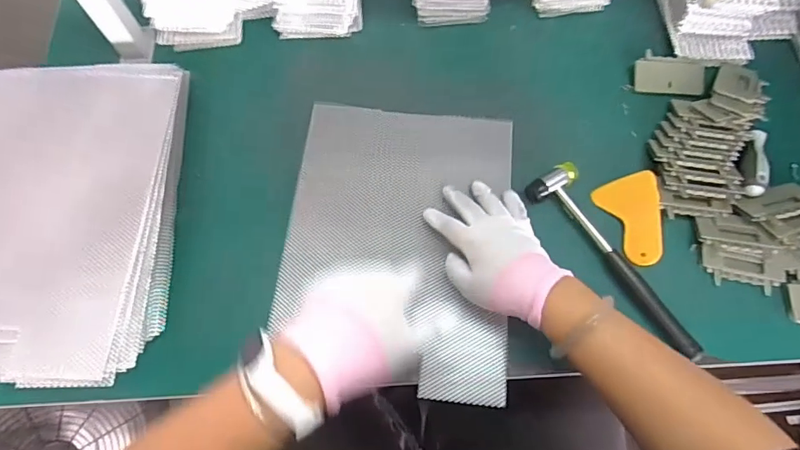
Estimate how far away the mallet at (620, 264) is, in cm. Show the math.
Opposite edges: (533, 179), (703, 351)
Physical span across the view ≈ 26.6 cm
Apparent span = sqrt((703 - 533)^2 + (351 - 179)^2) = 242 px
Focal length ≈ 480 px
Depth = focal length * physical span / apparent span = 480 * 26.6 / 242 = 52.8 cm
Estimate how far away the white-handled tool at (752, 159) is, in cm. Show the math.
Opposite edges: (750, 130), (756, 196)
Physical span across the view ≈ 7.7 cm
Apparent span = sqrt((756 - 750)^2 + (196 - 130)^2) = 66 px
Depth = focal length * physical span / apparent span = 480 * 7.7 / 66 = 56.0 cm
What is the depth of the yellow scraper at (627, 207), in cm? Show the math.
Opposite edges: (640, 171), (639, 266)
Physical span across the view ≈ 10.9 cm
Apparent span = sqrt((640 - 639)^2 + (266 - 171)^2) = 95 px
Depth = focal length * physical span / apparent span = 480 * 10.9 / 95 = 55.1 cm
